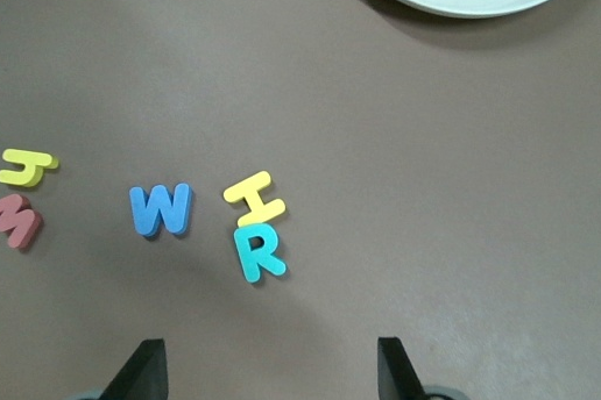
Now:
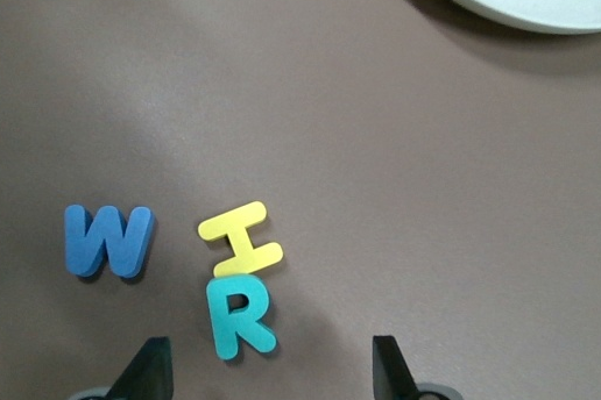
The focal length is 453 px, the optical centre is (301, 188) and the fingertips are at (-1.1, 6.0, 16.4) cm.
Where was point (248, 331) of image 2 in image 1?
[266, 262]
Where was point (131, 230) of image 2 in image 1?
[176, 200]
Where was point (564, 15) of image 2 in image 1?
[490, 0]
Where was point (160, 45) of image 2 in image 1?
[179, 62]
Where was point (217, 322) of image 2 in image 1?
[243, 257]
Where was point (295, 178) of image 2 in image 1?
[289, 151]
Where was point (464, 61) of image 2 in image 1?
[411, 46]
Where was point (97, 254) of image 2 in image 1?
[155, 219]
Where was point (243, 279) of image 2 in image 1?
[259, 226]
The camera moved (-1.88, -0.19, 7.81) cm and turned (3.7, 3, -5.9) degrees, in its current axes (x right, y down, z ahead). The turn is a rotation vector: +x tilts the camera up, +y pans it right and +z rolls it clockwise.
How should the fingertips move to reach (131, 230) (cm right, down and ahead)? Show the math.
Same point in image 1: (176, 200)
Lens distortion: small, but there's too little parallax to triangulate reliably
Estimated depth ≈ 20.0 cm
Right of the camera = (x - centre x) * depth / focal length = (131 - 301) * 20.0 / 453 = -7.5 cm
Down from the camera = (y - centre y) * depth / focal length = (230 - 188) * 20.0 / 453 = 1.9 cm
Offset = (right, down, depth) - fingertips = (-7.5, 1.9, 20.0) - (-1.1, 6.0, 16.4) = (-6.4, -4.1, 3.6) cm
If I closed now, would that point be between the fingertips? no
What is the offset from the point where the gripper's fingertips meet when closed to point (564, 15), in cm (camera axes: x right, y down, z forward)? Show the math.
Same point in image 1: (490, 0)
Lens distortion: small
Without the rotation = (490, 0) rotated by (-3.7, -3, 5.9) degrees = (475, 55)
Disparity in x = 475 - 564 = -89 px
Pixels from centre = 475 - 301 = 174 px
Depth = (focal length * move right - pixels from centre * move ahead) / disparity = (453 * (-1.88) - 174 * 7.81) / (-89) = (-851.64 - 1358.94) / (-89) = -2210.58 / (-89) = 24.8 cm
Right of the camera ≈ 14.6 cm
Down from the camera ≈ -9.6 cm
Offset = (right, down, depth) - fingertips = (14.6, -9.6, 24.8) - (-1.1, 6.0, 16.4) = (15.7, -15.6, 8.4) cm
If I closed now, would that point be between the fingertips? no
